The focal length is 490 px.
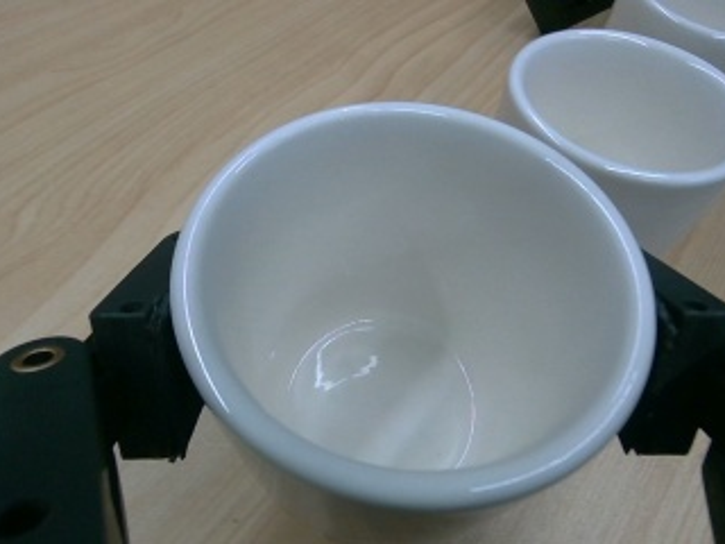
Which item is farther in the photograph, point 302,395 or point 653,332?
point 302,395

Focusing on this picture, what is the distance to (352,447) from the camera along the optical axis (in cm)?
10.6

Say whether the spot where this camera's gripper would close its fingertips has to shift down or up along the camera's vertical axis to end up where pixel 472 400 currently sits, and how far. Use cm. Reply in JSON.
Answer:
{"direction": "down", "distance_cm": 3.3}

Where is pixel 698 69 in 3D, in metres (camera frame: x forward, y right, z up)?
(0.138, 0.094, 0.057)

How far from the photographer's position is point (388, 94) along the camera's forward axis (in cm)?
23.7

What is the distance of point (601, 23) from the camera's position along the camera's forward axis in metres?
0.260

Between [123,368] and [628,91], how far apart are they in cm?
15.6

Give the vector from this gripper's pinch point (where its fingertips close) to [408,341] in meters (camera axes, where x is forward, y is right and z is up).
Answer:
(0.011, 0.007, -0.021)

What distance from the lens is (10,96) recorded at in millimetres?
225

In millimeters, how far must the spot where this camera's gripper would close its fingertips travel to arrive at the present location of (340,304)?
17

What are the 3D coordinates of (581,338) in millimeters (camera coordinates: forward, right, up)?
(84, 37, -11)

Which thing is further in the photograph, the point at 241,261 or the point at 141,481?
the point at 141,481

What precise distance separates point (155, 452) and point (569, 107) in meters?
0.146

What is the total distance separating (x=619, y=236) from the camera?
0.080 meters

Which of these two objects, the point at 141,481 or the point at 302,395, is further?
the point at 141,481

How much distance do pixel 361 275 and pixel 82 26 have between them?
0.817 ft

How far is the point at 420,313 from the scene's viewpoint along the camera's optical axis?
0.118m

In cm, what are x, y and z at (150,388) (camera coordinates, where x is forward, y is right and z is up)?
(7.5, -3.2, -1.8)

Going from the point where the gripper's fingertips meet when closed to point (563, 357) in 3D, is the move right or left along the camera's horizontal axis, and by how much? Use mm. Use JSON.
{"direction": "right", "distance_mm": 32}

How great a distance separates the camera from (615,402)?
67mm

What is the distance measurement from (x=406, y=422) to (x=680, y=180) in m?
0.083

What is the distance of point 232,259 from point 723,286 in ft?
0.605

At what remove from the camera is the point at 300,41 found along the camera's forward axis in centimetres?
26.0

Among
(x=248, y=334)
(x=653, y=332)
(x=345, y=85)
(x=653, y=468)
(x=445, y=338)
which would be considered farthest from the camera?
(x=345, y=85)

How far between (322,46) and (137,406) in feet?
0.753

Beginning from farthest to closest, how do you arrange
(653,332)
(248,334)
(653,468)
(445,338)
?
(653,468), (445,338), (248,334), (653,332)

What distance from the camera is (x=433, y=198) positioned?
9.9 cm
